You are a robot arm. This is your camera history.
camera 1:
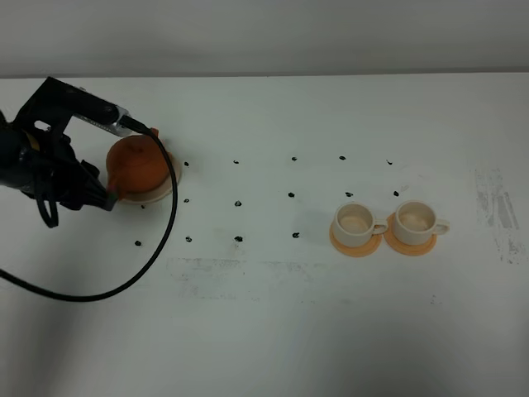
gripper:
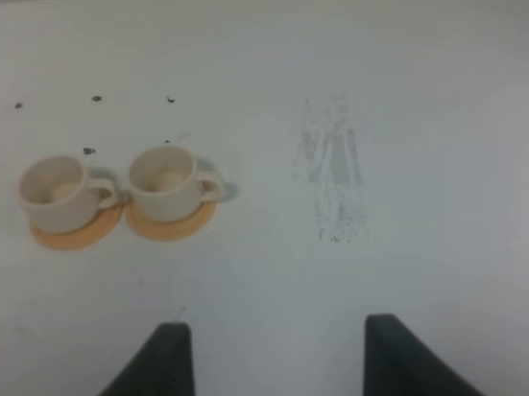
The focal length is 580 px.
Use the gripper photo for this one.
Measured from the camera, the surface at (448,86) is 15.1 inches away.
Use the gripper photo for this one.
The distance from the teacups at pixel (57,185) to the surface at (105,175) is 1.4 inches.
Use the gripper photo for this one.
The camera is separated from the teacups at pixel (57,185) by 12.8 inches.
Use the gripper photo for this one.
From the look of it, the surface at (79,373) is 10.3 inches from the camera.
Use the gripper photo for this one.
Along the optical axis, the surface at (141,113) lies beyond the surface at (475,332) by 5.2 inches.
